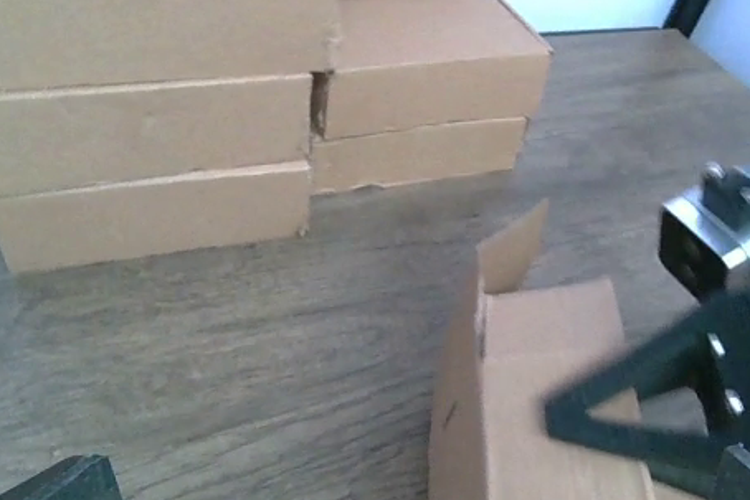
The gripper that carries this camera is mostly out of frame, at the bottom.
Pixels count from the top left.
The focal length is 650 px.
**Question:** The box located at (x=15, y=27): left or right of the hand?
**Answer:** left

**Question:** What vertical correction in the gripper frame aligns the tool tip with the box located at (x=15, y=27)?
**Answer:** up: 45 millimeters

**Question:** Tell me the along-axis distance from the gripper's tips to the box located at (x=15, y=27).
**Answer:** 227 millimeters

